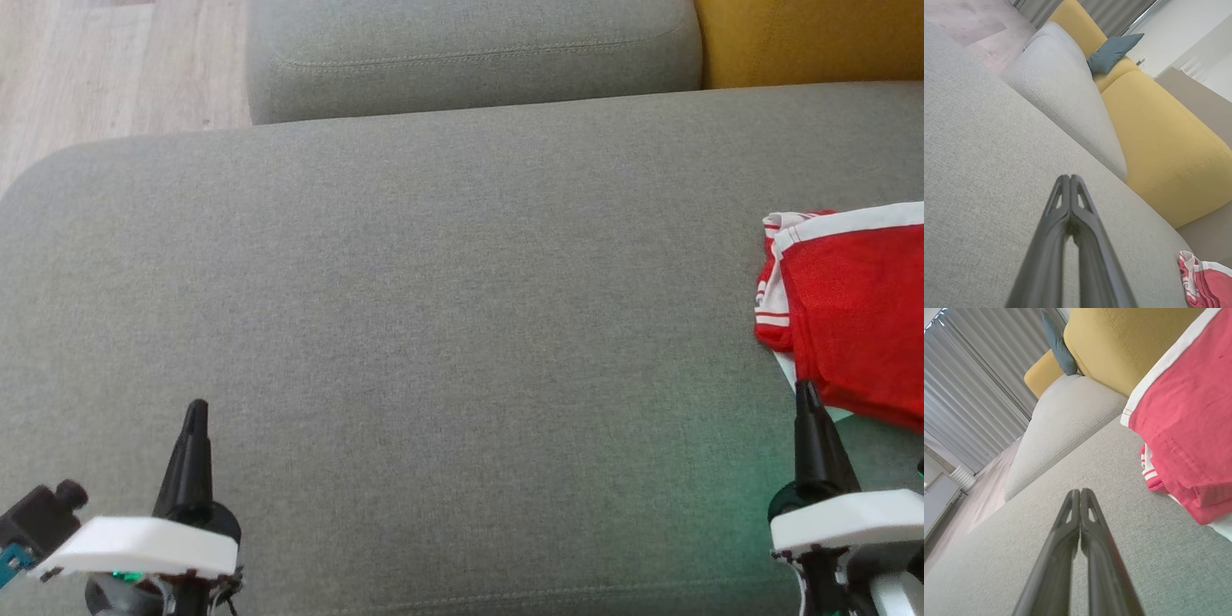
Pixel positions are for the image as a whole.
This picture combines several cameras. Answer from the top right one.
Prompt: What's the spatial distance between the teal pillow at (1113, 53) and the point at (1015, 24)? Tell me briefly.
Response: Best guess: 1.40 metres.

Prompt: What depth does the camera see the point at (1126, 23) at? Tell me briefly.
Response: Roughly 3.39 metres.

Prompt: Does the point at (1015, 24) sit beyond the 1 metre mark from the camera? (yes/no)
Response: Yes.

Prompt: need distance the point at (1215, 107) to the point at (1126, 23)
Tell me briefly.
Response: It's about 2.82 metres.

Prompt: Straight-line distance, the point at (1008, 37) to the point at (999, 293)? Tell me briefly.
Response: I'd say 2.17 metres.

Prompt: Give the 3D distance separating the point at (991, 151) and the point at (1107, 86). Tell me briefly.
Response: I get 1.62 metres.

